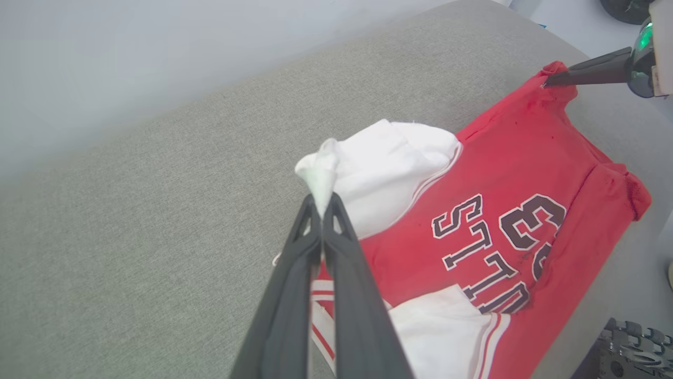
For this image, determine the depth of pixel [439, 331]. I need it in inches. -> approximately 8.7 inches
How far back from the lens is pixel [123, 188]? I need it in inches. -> approximately 11.1 inches
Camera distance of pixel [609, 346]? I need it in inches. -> approximately 16.4 inches
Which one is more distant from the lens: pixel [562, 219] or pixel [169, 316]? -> pixel [562, 219]
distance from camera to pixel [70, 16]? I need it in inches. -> approximately 12.5 inches
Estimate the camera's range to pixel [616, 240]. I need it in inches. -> approximately 11.2 inches
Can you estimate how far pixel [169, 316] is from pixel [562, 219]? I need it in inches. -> approximately 16.3 inches
